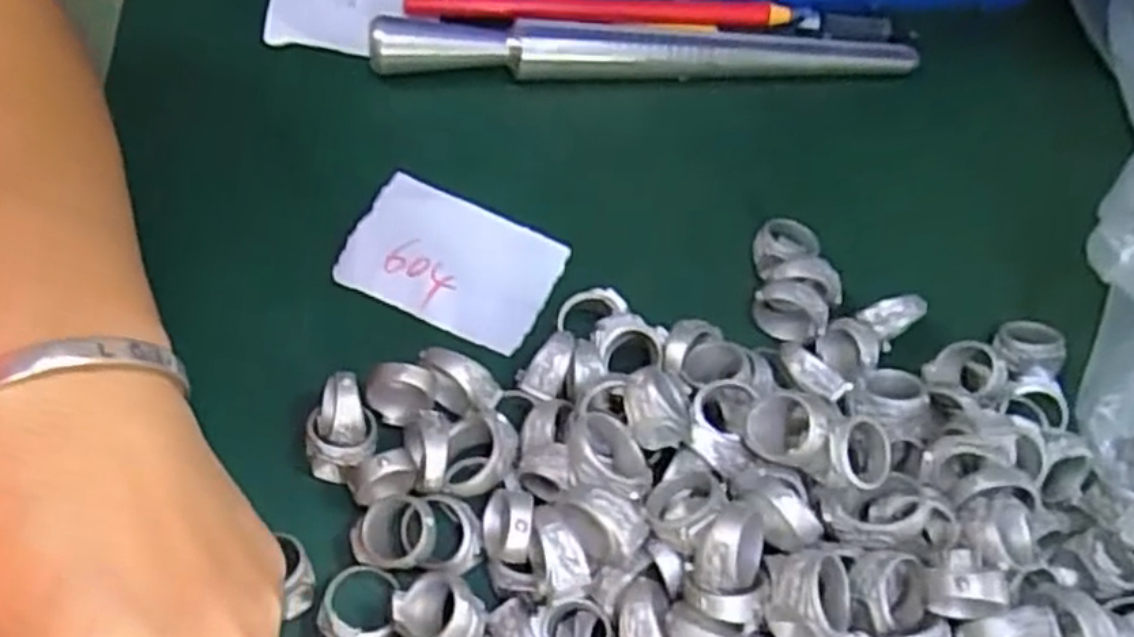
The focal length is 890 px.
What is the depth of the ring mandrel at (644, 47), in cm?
37.4
